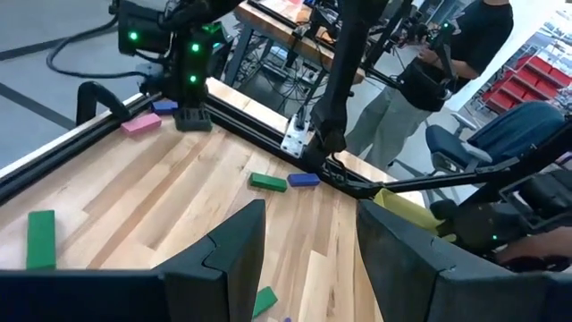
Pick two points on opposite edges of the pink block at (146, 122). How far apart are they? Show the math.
Real span: about 7.5 cm
Opposite edges: (122, 131), (160, 118)
Apparent span = sqrt((160 - 122)^2 + (131 - 118)^2) = 40 px
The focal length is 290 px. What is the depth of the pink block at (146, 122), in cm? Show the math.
Depth = focal length * real span / apparent span = 290 * 7.5 / 40 = 54.4 cm
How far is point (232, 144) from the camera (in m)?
0.633
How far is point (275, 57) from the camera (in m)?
2.842
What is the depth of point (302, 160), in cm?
66.7
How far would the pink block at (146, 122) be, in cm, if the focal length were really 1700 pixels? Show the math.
Depth = focal length * real span / apparent span = 1700 * 7.5 / 40 = 318.8 cm
